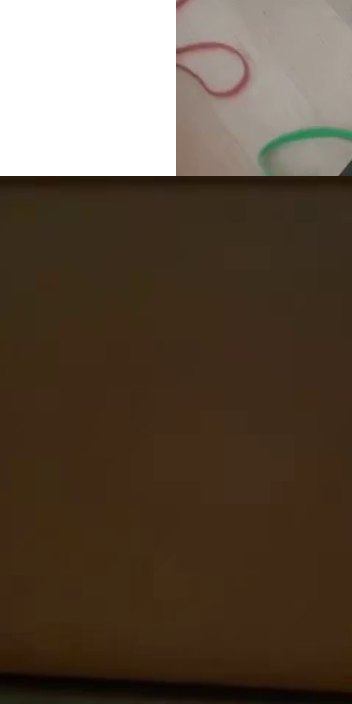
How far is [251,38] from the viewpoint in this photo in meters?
0.230

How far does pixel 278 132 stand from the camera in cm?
20.2

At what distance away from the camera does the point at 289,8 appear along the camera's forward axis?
0.749 ft

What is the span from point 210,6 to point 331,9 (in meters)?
0.083

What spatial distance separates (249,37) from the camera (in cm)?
23.1

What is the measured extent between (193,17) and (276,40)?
0.062 meters

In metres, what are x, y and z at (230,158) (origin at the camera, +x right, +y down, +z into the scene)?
(-0.018, 0.040, 0.207)

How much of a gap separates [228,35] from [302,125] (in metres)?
0.079

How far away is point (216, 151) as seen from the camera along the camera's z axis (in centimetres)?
21.1

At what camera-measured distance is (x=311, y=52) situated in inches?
8.36

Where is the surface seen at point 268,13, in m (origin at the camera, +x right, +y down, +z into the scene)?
(0.004, -0.047, 0.232)

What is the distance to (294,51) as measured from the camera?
0.710 feet

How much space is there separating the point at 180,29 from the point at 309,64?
0.093m

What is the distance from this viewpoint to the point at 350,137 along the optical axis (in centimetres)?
18.6

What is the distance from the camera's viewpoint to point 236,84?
0.222m

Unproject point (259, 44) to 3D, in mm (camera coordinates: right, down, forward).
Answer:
(-2, -27, 227)
